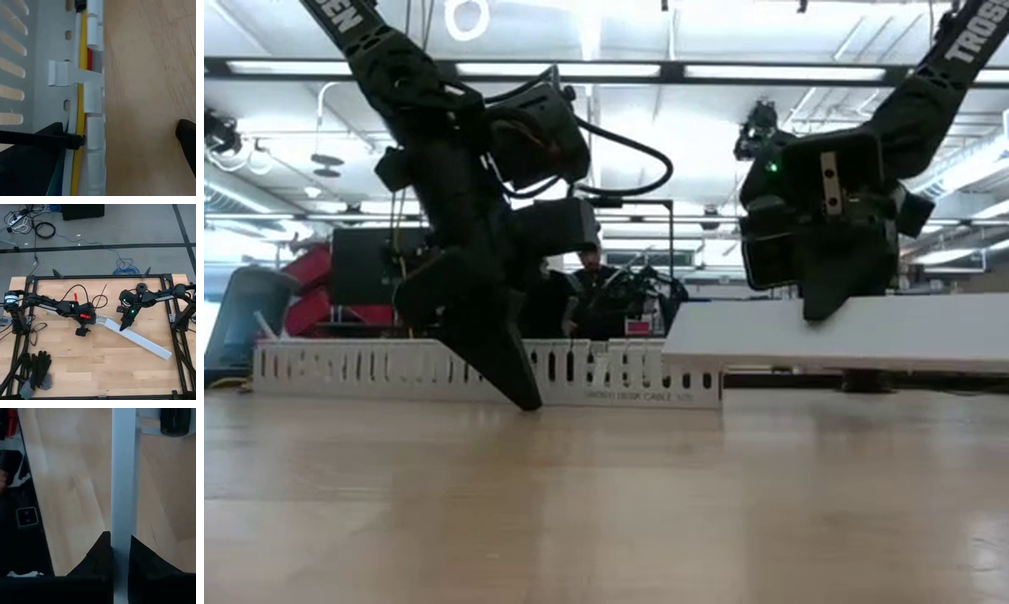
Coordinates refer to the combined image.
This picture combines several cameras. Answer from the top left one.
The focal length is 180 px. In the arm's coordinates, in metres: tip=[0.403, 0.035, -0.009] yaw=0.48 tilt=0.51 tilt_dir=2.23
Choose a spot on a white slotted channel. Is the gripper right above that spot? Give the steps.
White slotted channel: at (39, 54)
Going straight down, the gripper lands at: (121, 130)
Error right in the picture ≈ -0.050 m
Error up in the picture ≈ 0.047 m
Picture right, in the arm's axes = (cos(yaw), sin(yaw)) = (cos(0.48), sin(0.48)) = (0.887, 0.462)
Picture up, in the arm's axes = (-sin(yaw), cos(yaw)) = (-0.462, 0.887)
Move = error right × picture right + error up × picture up = -0.050 × (0.887, 0.462) + 0.047 × (-0.462, 0.887) = (-0.066, 0.019) m
Goal = tip + move = (0.403, 0.035) + (-0.066, 0.019) = (0.337, 0.054) m
Length of the move = √((-0.066)² + 0.019²) = 0.069 m
Lined up (within 0.02 m)? 0.069 ≥ 0.02, so no
